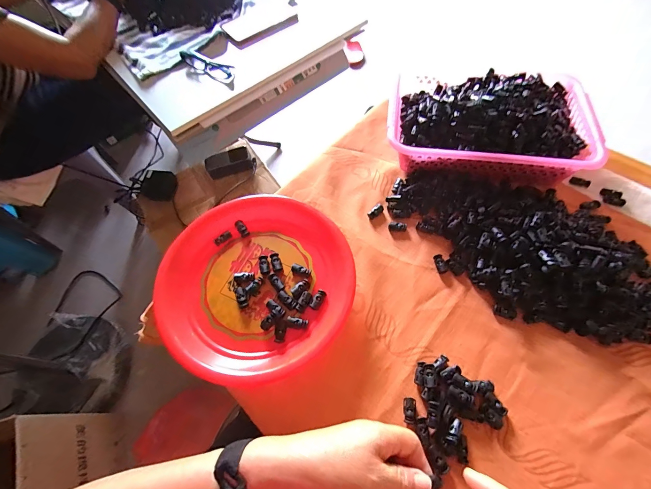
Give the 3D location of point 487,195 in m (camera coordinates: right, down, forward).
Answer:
(0.249, -0.076, 0.493)

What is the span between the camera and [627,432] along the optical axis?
0.35m

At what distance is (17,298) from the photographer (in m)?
1.03

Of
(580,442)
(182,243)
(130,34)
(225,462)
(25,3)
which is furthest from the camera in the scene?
(25,3)

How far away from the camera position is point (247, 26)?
2.443 ft

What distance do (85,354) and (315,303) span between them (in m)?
0.84

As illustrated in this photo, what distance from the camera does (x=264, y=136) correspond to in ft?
3.91

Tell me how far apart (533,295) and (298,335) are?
12.17 inches

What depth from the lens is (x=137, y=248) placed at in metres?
1.06

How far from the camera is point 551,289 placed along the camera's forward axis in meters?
0.41

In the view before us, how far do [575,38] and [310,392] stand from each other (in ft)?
8.93

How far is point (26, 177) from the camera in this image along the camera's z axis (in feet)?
2.71

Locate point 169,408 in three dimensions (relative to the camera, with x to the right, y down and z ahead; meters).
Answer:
(-0.383, 0.402, 0.785)

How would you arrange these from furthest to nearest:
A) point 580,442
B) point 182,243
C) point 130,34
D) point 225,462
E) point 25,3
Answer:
point 25,3, point 130,34, point 182,243, point 580,442, point 225,462

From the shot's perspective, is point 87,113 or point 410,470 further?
point 87,113

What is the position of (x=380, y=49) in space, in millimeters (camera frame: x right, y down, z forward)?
(262, -931, 1530)

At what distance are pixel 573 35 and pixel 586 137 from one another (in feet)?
7.35

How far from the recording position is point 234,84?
658mm

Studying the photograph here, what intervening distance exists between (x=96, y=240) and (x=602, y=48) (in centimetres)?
292.8

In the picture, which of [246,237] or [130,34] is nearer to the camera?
[246,237]

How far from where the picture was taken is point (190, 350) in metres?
0.38

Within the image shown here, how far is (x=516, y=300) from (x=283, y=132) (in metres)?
1.05

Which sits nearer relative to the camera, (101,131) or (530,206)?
(530,206)
